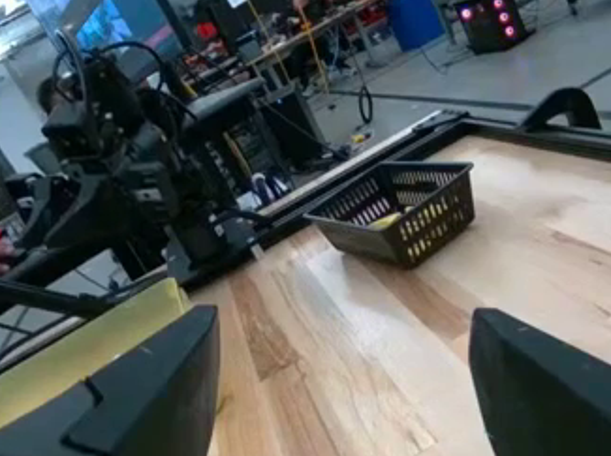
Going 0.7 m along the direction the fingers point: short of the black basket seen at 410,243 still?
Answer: nope
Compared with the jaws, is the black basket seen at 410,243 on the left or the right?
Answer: right
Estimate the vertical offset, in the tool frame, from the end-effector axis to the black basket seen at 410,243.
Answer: down by 0.143 m
